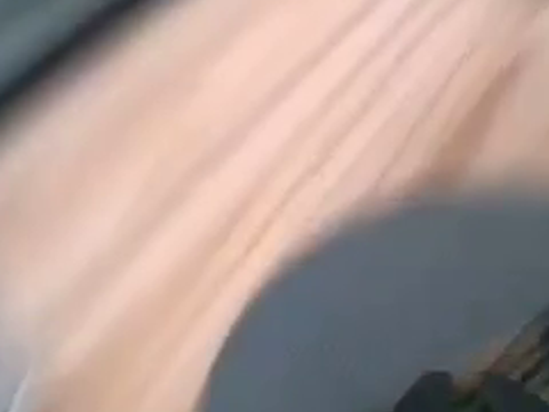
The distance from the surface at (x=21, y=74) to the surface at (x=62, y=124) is 43 mm.
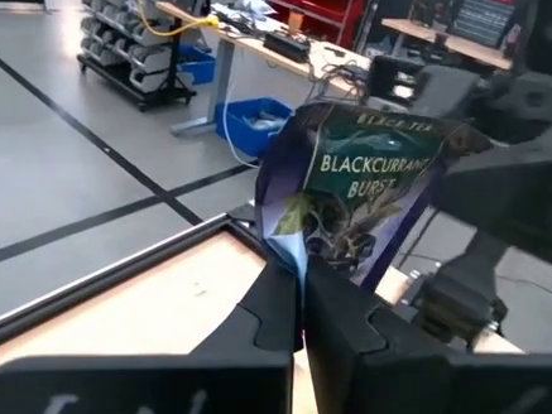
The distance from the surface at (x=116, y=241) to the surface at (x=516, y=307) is 2104 mm.
